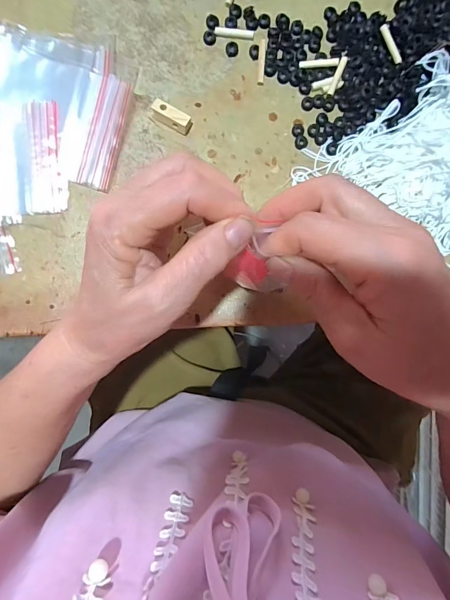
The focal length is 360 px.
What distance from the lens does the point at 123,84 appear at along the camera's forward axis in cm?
26.9

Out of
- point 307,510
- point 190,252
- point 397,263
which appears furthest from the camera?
point 307,510

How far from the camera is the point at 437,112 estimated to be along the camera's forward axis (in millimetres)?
264

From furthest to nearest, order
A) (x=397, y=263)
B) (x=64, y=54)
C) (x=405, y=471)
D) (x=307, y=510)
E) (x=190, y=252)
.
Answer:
(x=405, y=471)
(x=64, y=54)
(x=307, y=510)
(x=190, y=252)
(x=397, y=263)

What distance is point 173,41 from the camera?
28.3 centimetres

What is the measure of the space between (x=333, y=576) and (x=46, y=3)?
0.449 meters

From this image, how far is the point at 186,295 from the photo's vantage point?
17.3cm

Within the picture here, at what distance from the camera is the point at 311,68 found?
0.285 meters

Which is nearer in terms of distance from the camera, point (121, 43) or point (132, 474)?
point (132, 474)

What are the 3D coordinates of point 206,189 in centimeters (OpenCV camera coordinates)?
(-0.9, -5.2, 16.7)

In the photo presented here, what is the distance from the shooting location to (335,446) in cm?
35.9

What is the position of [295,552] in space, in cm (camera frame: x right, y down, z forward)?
(4.3, 15.2, 21.6)

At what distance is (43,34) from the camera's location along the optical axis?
0.276m

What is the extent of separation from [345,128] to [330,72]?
0.150 feet

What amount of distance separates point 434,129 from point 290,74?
11.8cm

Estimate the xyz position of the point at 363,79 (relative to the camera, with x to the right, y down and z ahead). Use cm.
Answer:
(11.0, -17.4, 28.3)

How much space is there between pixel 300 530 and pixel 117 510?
4.66 inches

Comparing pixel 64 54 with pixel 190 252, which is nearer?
pixel 190 252

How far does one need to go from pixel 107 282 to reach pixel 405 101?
26.8 cm

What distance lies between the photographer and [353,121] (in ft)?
0.940

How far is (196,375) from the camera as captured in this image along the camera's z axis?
0.423 metres

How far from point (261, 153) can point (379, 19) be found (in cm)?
14.1

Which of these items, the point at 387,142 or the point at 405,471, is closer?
the point at 387,142
